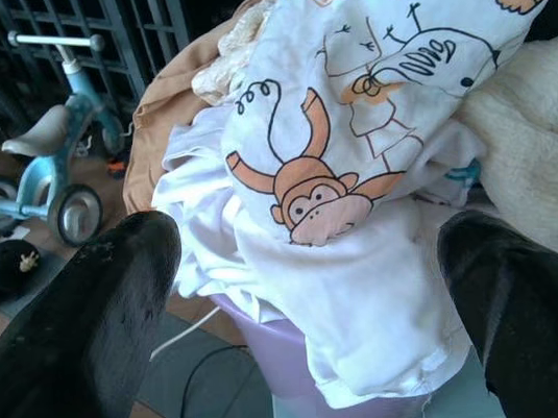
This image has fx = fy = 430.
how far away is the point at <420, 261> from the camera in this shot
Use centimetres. Roughly 19.7 cm from the viewpoint.
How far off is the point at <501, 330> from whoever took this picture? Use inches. I'd say 3.0 in.
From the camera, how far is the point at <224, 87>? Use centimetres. Roughly 31.8 cm from the viewpoint.
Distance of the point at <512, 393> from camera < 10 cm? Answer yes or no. yes
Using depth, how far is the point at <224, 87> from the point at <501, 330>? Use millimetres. Roughly 279 mm.
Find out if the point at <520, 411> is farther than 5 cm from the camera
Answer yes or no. yes
